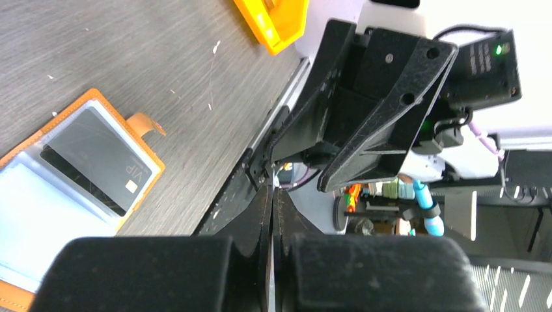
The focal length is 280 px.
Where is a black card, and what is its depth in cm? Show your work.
Position in the image: (86, 152)
Endpoints: (63, 129), (142, 188)
Size in pixels = sqrt((142 - 63)**2 + (188 - 129)**2) = 99 px
Actual size ~ 8.4 cm
Distance = focal length * actual size / size in pixels = 280 * 8.4 / 99 = 23.8 cm
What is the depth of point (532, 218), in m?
4.006
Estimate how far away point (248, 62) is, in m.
0.474
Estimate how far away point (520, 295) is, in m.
3.450
